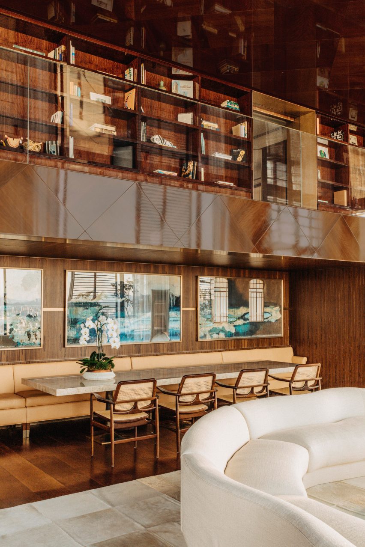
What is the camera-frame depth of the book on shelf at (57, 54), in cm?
600.8
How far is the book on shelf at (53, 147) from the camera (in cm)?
467.2
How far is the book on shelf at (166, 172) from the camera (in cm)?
553.5
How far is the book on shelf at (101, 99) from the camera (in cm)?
493.8
